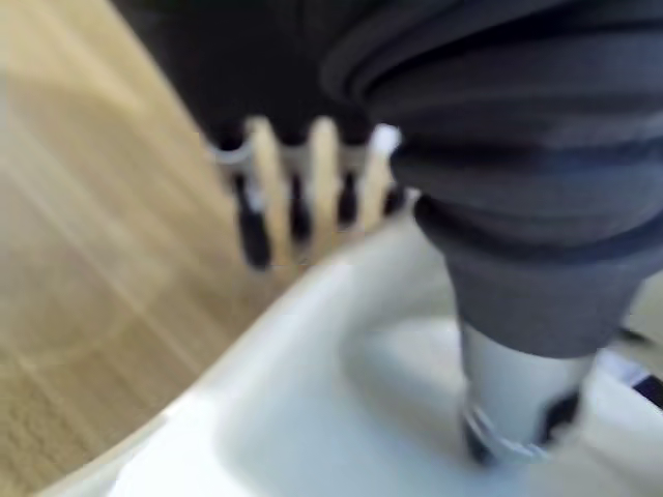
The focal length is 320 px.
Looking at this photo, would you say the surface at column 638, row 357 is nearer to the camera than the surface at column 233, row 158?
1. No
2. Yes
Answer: 1
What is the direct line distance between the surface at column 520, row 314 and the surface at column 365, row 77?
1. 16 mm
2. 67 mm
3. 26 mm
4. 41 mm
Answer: 2
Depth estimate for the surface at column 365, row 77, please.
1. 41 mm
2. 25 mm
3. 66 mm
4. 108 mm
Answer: 3
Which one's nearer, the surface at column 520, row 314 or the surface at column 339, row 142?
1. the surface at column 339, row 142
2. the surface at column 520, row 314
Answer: 2
